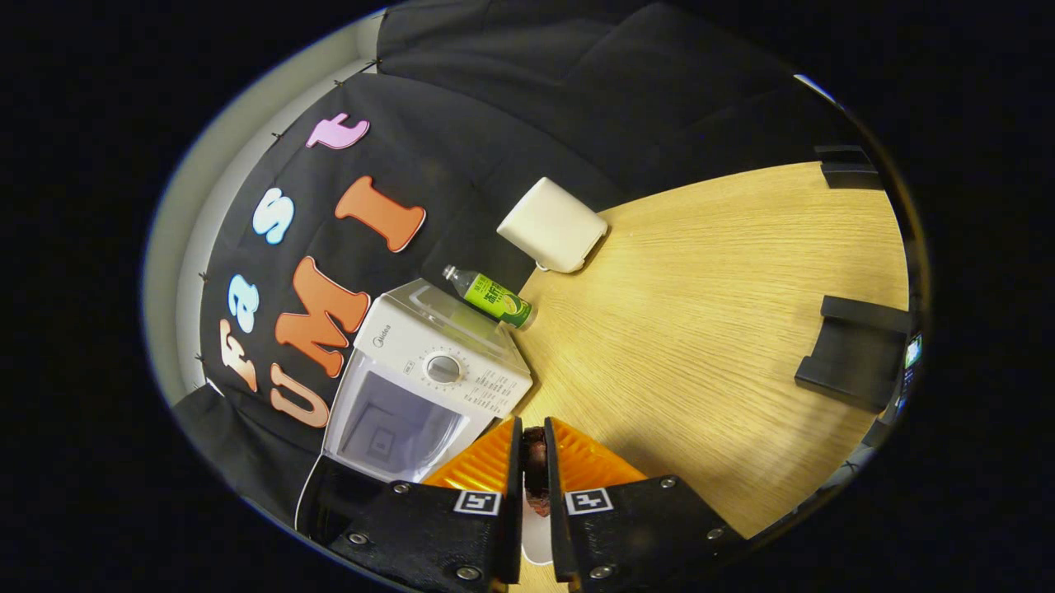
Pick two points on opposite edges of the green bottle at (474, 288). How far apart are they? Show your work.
Real size ≈ 18.8 cm
Edge pixels: (444, 271), (528, 319)
Size in the image = √((528 − 444)² + (319 − 271)²) = 97 px
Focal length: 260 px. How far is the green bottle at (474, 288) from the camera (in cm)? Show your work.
Depth = focal length × real size ÷ size in the image = 260 × 18.8 ÷ 97 = 50.4 cm
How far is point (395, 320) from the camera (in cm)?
26.5
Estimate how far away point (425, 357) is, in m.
0.280
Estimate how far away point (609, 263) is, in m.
0.362
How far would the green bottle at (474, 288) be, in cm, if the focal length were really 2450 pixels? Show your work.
Depth = focal length × real size ÷ size in the image = 2450 × 18.8 ÷ 97 = 474.8 cm
